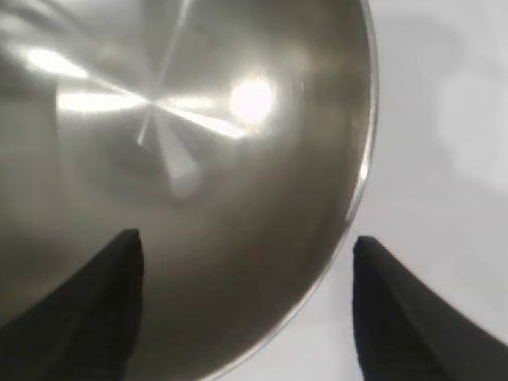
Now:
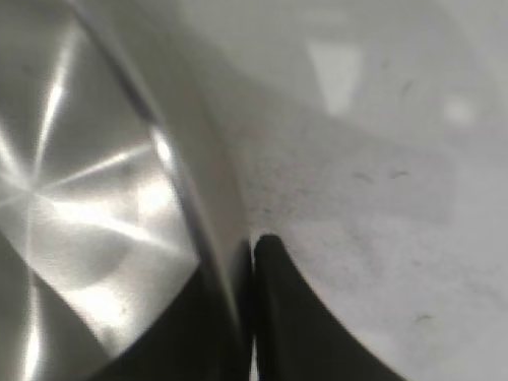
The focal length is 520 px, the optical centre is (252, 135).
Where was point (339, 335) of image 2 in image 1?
on the gripper
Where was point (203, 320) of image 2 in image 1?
on the gripper
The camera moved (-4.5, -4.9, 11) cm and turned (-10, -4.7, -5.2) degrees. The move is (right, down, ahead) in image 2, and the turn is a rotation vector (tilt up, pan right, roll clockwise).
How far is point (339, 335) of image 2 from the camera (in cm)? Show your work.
Match in image 1: it moves with the camera, so can't triangulate
Depth by eye: about 8.0 cm
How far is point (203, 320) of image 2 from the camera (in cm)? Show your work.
Match in image 1: it moves with the camera, so can't triangulate
Depth by eye: about 8.2 cm
